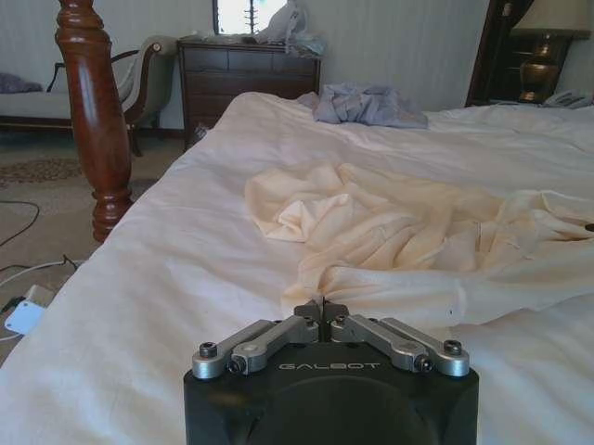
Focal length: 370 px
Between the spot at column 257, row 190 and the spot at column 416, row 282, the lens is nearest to the spot at column 416, row 282.
